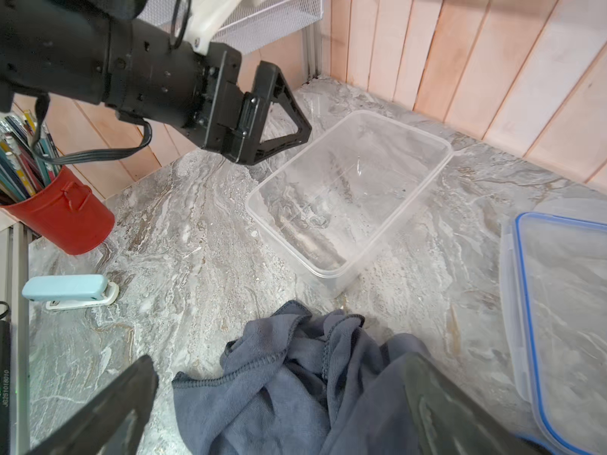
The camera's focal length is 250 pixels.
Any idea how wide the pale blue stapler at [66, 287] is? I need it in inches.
2.0 in

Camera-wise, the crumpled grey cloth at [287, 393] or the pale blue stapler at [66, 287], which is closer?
the crumpled grey cloth

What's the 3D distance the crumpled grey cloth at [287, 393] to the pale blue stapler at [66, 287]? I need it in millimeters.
313 mm

